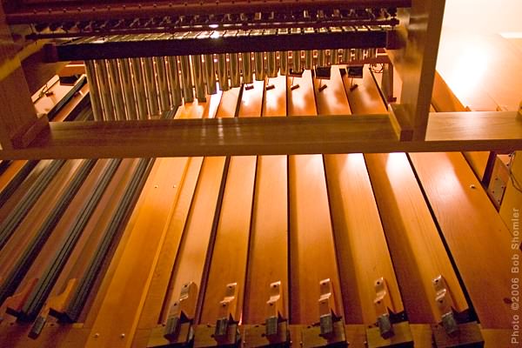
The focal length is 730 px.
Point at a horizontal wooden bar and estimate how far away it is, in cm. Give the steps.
Location: (212, 45)
Edge pixels: (48, 50), (392, 40)
Apparent size = √((392 − 48)² + (50 − 40)²) = 344 px
Actual size ≈ 155.3 cm
Depth = focal length × actual size ÷ apparent size = 730 × 155.3 ÷ 344 = 329.6 cm
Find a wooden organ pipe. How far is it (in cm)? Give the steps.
Location: (403, 224)
Edge pixels: (345, 76), (439, 321)
Apparent size = √((439 − 345)² + (321 − 76)²) = 262 px
Actual size ≈ 145.0 cm
Depth = focal length × actual size ÷ apparent size = 730 × 145.0 ÷ 262 = 404.0 cm
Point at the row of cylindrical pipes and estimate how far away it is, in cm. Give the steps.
Location: (192, 77)
Edge pixels: (90, 93), (375, 49)
Apparent size = √((375 − 90)² + (93 − 49)²) = 288 px
Actual size ≈ 139.3 cm
Depth = focal length × actual size ÷ apparent size = 730 × 139.3 ÷ 288 = 353.1 cm
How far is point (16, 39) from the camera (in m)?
3.160
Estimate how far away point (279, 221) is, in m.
4.104
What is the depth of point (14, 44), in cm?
313.9
